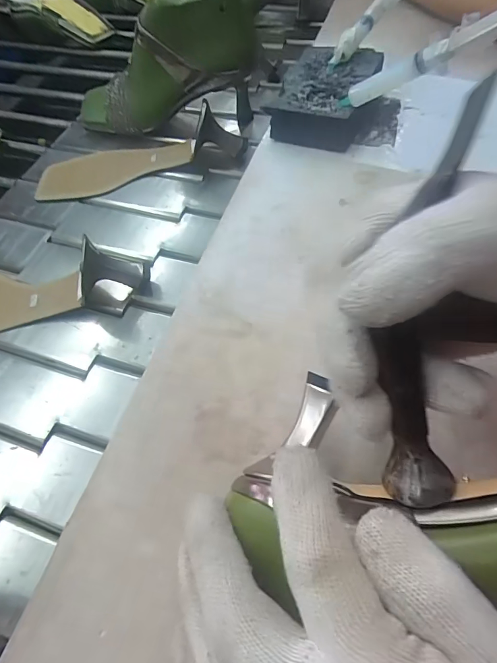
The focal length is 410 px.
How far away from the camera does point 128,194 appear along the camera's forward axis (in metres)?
0.464

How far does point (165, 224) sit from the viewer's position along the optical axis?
438 mm

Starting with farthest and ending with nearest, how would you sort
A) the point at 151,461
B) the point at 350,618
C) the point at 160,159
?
the point at 160,159
the point at 151,461
the point at 350,618

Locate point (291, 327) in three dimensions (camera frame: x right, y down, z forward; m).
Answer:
(0.030, -0.003, 0.286)

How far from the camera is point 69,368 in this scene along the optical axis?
0.351 meters

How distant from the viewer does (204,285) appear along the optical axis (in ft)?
1.042

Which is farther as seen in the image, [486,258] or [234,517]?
[234,517]

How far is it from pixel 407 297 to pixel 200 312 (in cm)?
18.7

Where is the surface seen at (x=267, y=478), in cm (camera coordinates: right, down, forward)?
(0.9, 6.9, 19.3)

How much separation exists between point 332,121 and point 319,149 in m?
0.030

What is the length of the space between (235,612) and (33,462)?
0.731 ft

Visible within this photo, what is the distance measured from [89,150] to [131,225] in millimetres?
160

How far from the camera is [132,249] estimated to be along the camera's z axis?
1.389 feet

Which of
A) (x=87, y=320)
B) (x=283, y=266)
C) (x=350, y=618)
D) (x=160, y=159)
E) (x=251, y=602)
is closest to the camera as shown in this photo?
(x=350, y=618)

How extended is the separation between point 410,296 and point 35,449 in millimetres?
298

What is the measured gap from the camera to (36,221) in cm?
45.7

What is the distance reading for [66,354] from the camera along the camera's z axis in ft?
1.173

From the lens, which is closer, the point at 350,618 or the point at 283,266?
the point at 350,618

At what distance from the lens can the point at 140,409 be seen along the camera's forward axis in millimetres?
261

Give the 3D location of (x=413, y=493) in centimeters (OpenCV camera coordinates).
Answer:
(6.7, 6.6, 16.8)

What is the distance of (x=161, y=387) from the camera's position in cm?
26.9

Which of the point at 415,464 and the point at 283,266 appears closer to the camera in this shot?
the point at 415,464

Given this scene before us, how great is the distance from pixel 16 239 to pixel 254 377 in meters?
0.330
